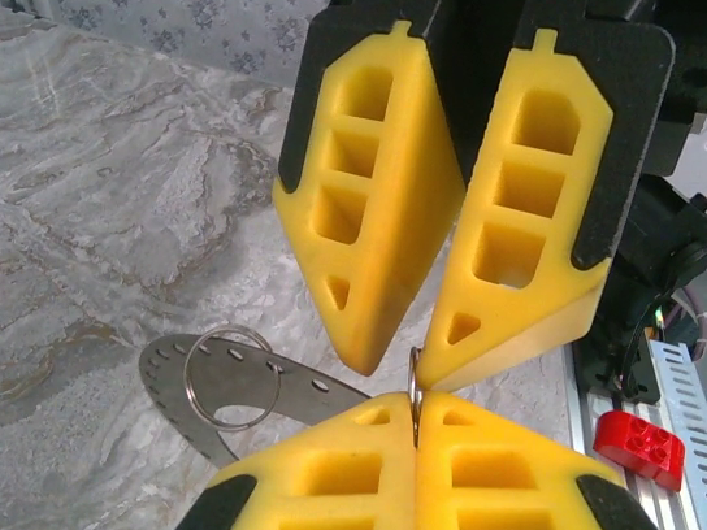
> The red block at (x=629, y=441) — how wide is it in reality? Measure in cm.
3.7 cm.
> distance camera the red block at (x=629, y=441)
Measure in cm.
36.6 cm.
